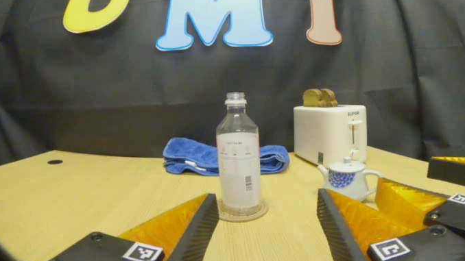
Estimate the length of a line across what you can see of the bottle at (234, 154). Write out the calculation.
Physical size ≈ 5.4 cm
Opposite edges: (218, 155), (258, 153)
Size in the image = √((258 - 218)² + (155 - 153)²) = 40 px
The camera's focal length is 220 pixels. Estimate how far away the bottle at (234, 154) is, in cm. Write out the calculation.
Distance = focal length × physical size / size in the image = 220 × 5.4 / 40 = 29.7 cm
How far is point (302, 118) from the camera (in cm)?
60.5
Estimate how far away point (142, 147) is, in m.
0.586
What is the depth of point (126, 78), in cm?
57.6
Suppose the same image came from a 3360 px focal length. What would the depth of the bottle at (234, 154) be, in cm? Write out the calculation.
Distance = focal length × physical size / size in the image = 3360 × 5.4 / 40 = 453.6 cm
